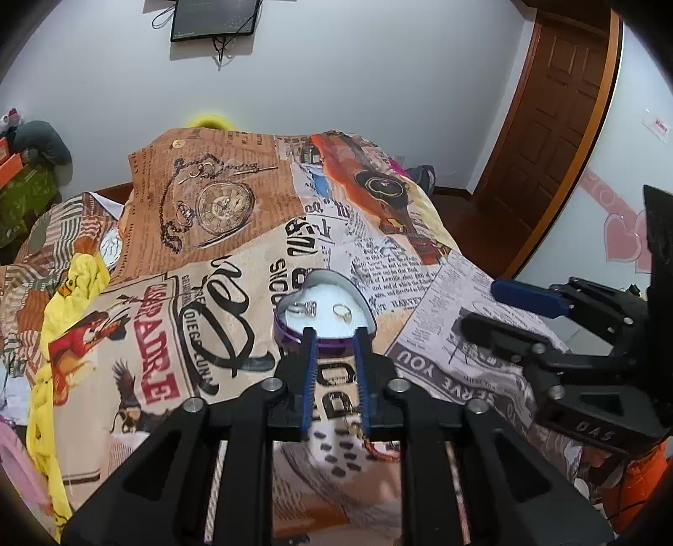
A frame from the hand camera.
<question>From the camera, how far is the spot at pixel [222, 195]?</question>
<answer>50.3 cm</answer>
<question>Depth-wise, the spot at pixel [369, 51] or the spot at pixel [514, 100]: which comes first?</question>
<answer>The spot at pixel [369, 51]</answer>
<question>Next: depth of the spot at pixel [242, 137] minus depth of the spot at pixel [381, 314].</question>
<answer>34.8 cm</answer>
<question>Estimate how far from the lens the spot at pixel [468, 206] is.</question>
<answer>200.8 cm</answer>
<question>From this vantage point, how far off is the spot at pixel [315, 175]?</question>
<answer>63.1 cm</answer>
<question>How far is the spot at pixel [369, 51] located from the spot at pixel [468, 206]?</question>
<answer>152.4 cm</answer>
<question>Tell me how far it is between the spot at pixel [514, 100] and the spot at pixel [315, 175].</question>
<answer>195.0 cm</answer>
